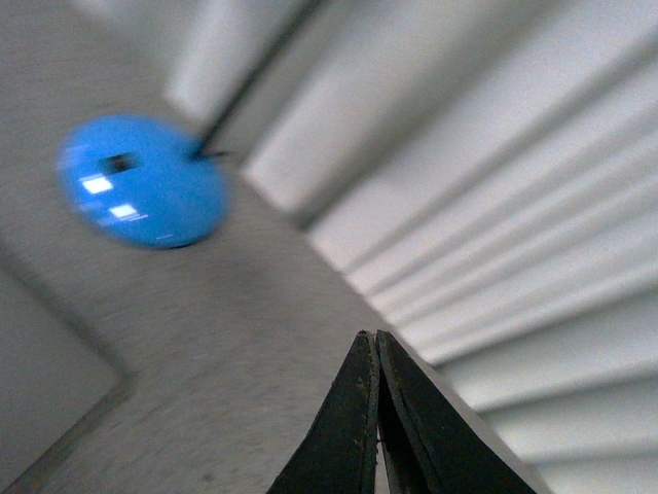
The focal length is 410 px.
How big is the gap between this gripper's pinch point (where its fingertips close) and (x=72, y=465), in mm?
244

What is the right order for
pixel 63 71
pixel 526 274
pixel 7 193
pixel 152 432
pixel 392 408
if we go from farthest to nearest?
1. pixel 63 71
2. pixel 526 274
3. pixel 7 193
4. pixel 152 432
5. pixel 392 408

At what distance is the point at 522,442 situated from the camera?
49.0 cm

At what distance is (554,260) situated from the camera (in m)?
0.344

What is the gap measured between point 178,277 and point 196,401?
0.106m

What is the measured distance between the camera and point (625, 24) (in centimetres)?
23.9

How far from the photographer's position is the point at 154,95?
0.451m

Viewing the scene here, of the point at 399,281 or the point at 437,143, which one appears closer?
the point at 437,143

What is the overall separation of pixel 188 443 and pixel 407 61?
33.0 cm

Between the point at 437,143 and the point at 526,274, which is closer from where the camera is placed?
the point at 437,143

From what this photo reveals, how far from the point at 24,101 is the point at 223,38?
182 millimetres

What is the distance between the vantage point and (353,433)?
6.5cm

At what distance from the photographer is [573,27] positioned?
0.254m

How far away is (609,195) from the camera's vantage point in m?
0.299

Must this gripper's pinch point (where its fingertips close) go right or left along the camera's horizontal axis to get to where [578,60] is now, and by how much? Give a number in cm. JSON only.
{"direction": "right", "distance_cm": 15.0}

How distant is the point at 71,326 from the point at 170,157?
17.6cm

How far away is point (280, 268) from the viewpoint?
1.409ft

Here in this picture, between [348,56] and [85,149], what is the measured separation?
9.42 inches

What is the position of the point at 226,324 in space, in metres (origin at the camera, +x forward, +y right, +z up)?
(0.358, -0.090, -0.064)

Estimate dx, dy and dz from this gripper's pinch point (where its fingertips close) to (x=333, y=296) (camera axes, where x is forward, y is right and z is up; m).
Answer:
(0.354, -0.004, -0.027)

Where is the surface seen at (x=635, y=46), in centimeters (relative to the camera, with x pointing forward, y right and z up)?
(24.3, 18.3, 12.3)

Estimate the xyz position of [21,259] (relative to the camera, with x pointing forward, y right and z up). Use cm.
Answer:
(28.7, -21.9, -0.6)

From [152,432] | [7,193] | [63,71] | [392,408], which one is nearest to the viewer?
[392,408]

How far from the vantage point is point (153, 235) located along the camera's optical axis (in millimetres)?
344

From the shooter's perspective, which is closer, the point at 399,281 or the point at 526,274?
the point at 526,274

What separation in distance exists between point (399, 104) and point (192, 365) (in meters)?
0.277

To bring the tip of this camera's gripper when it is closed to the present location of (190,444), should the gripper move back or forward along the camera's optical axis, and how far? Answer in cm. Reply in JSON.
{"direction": "forward", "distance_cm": 19.1}
